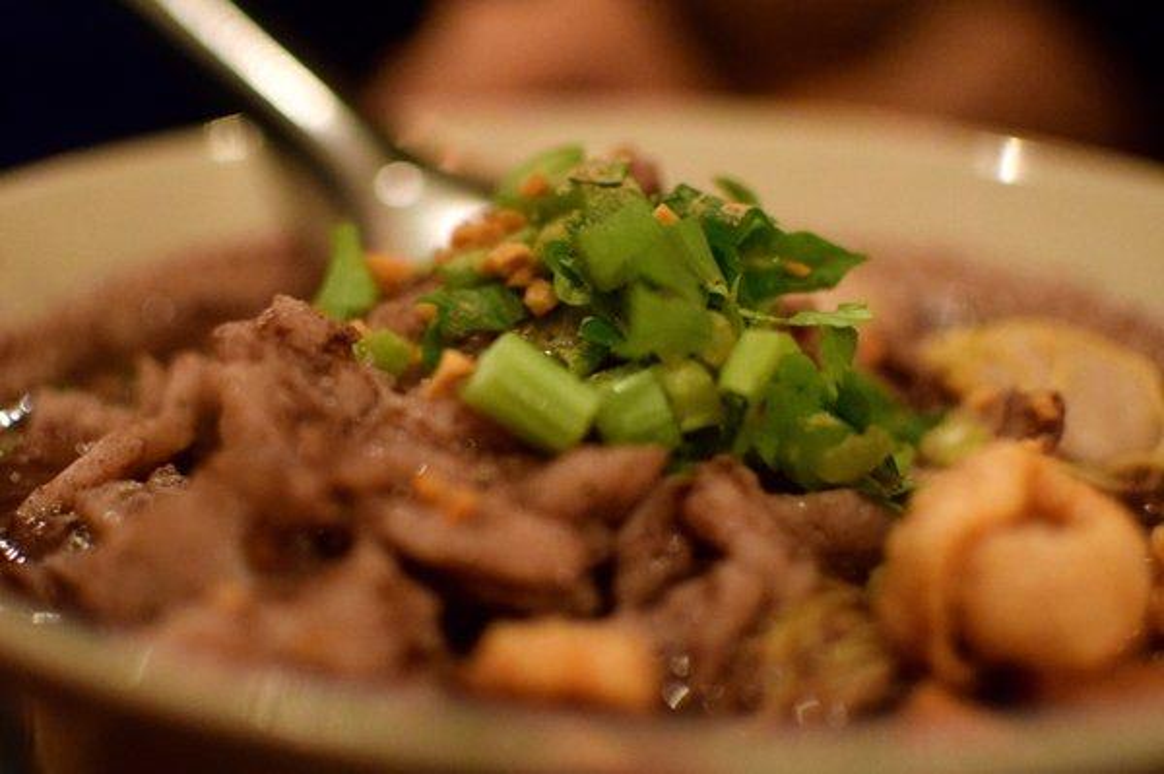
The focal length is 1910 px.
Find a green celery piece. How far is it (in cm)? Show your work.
Position in the image: (530, 394)
Edges: (478, 363), (588, 429)
Apparent span = sqrt((588 - 478)^2 + (429 - 363)^2) = 128 px
Real span ≈ 1.4 cm
Distance from the camera = focal length * real span / apparent span = 1910 * 1.4 / 128 = 20.9 cm
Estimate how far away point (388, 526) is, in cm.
19.0
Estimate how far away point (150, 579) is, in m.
0.185
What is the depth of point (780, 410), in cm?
21.5
